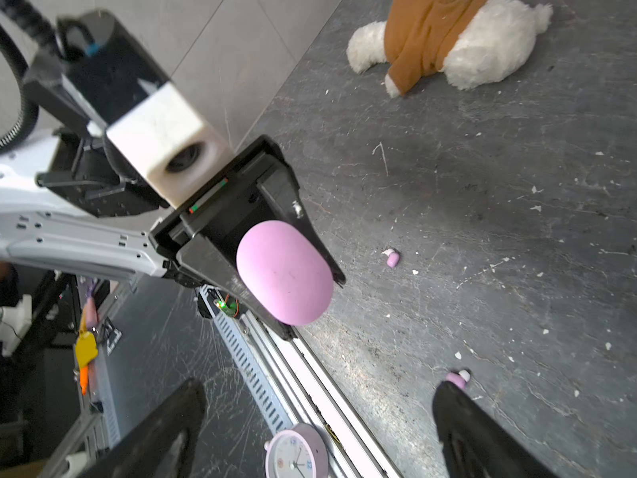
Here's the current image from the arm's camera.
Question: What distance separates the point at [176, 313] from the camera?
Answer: 61.7 centimetres

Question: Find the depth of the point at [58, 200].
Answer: 25.9 centimetres

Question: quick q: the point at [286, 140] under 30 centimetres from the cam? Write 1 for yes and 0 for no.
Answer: 0

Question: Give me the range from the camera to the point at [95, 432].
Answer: 63.3 centimetres

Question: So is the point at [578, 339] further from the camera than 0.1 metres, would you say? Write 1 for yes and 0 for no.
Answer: 1

